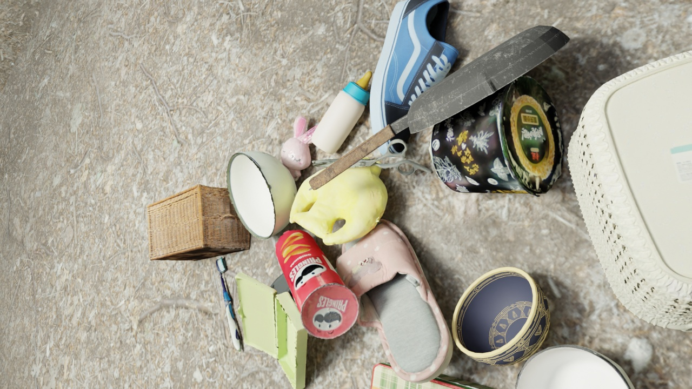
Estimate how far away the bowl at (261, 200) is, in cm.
84.9
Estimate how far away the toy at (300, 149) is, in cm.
86.1
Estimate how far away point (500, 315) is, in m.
0.532
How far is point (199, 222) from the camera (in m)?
0.893
